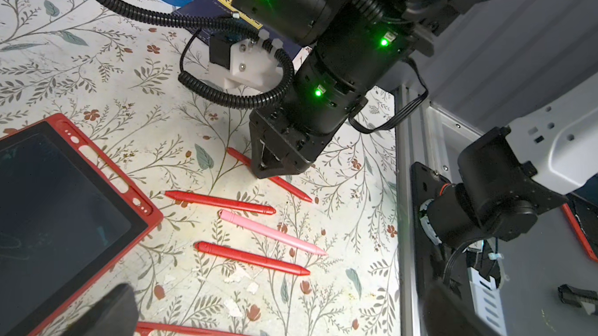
approach-axis distance from the fingertips to the red stylus near (209, 248):
12.9 centimetres
the red stylus near (209, 248) lateral offset from jaws:
left by 6.1 centimetres
